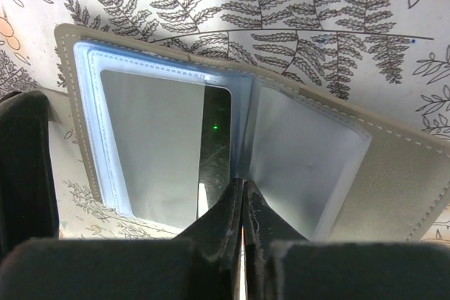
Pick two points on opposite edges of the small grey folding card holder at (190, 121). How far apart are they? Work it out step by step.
Actual size ~ 19.5 cm
Opposite edges: (53, 110), (449, 199)
Apparent size = sqrt((449 - 53)**2 + (199 - 110)**2) = 406 px
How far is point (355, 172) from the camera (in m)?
0.125
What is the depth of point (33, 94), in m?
0.166
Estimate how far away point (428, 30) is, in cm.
9.3
